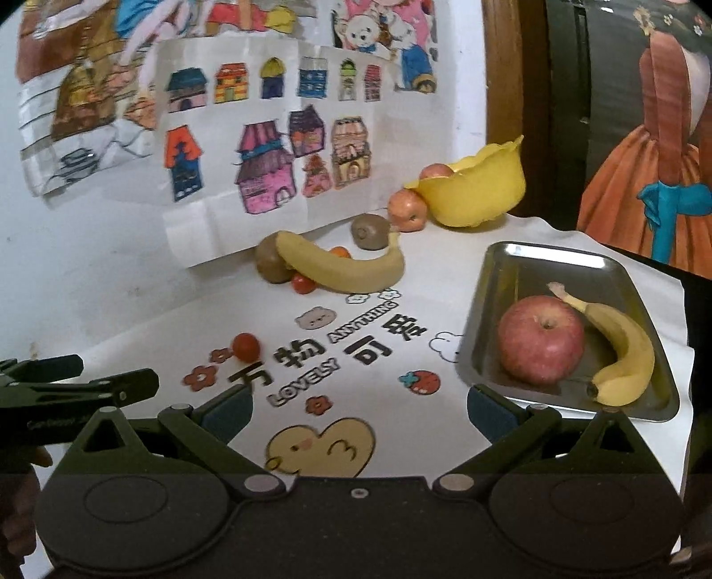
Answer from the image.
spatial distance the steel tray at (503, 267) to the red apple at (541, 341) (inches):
8.6
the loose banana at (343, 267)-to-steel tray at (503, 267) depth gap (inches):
2.3
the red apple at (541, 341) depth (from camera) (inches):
8.2
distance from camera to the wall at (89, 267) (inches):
10.2
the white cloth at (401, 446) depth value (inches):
7.8
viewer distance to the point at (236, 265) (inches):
15.2
